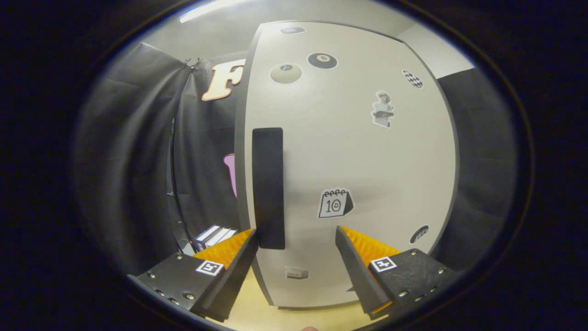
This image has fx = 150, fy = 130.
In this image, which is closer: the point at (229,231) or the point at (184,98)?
The point at (229,231) is nearer the lens.
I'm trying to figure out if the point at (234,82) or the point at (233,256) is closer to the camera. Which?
The point at (233,256) is closest.
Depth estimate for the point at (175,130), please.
It's 0.550 m away.
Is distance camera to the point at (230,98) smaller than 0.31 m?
No.
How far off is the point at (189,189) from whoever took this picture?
I'd say 0.582 m.
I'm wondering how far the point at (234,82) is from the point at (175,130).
roughly 0.407 m
